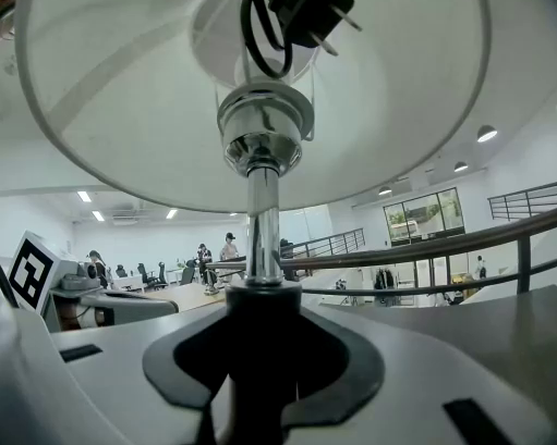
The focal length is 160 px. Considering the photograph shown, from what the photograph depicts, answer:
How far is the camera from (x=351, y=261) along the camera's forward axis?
2.946 ft

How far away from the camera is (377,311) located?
2.214 ft

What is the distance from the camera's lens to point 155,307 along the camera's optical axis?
0.140m

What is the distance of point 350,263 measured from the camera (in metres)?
0.905

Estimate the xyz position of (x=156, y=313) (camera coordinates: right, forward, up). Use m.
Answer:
(-0.132, 0.138, -0.099)

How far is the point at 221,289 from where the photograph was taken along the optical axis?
168.3 centimetres

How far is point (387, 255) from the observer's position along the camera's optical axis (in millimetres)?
767

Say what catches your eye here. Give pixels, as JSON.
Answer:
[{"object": "chrome stem", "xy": [263, 223]}]

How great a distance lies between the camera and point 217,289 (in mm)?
1595

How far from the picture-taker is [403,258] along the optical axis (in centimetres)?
70.8
